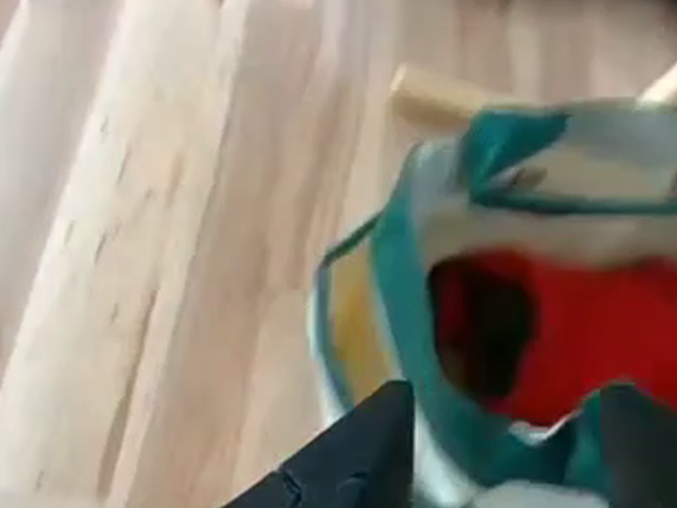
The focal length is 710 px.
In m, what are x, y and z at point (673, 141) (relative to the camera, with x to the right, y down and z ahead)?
(0.115, -0.039, 0.232)

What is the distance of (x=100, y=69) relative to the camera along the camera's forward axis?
0.360 metres

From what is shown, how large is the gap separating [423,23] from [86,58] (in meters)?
0.177

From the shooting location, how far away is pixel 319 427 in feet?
0.975

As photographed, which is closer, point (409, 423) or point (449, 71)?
point (409, 423)

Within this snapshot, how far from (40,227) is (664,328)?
0.846ft

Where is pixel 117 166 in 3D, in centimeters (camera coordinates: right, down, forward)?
(-9.6, -3.8, 33.8)

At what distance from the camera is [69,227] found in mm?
321

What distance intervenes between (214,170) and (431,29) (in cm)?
15.5

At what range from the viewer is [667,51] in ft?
1.440

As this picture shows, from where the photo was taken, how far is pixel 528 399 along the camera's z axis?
24.6 cm

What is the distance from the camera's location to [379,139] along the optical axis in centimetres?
37.0

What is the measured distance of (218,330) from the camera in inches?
12.20

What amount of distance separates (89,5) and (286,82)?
0.329 ft

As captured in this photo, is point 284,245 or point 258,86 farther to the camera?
point 258,86

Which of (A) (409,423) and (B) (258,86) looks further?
(B) (258,86)

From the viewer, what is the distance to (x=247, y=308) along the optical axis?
0.317m
